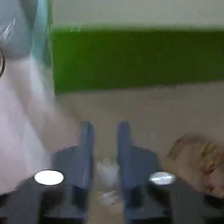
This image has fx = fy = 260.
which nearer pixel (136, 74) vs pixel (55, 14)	Pixel (136, 74)
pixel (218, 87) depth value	236 millimeters
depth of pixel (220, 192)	187 millimeters
